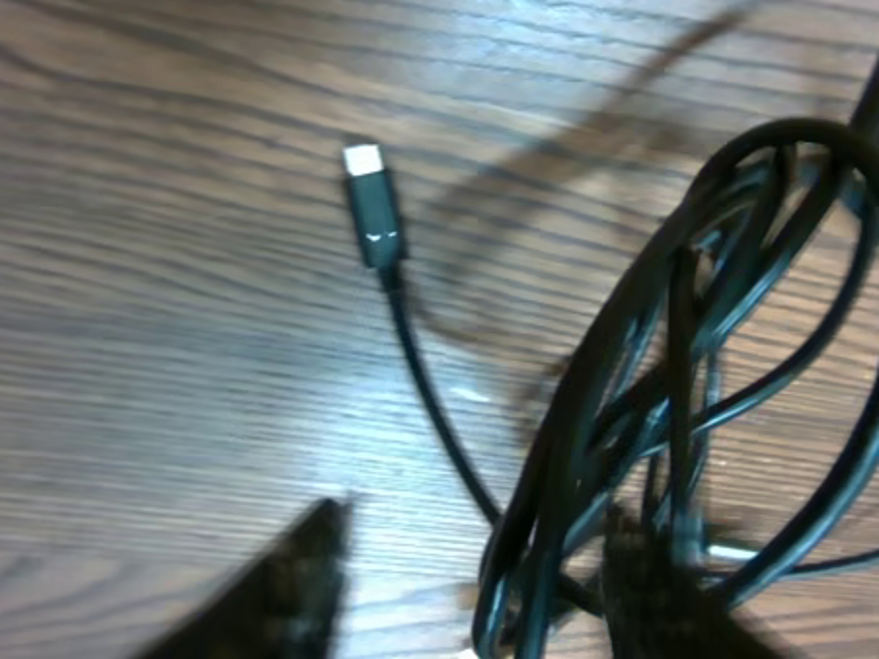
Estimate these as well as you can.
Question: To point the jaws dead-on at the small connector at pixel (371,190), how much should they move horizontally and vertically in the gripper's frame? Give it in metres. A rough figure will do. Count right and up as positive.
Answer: -0.03, 0.03

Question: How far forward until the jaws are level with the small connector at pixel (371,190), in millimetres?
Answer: 84

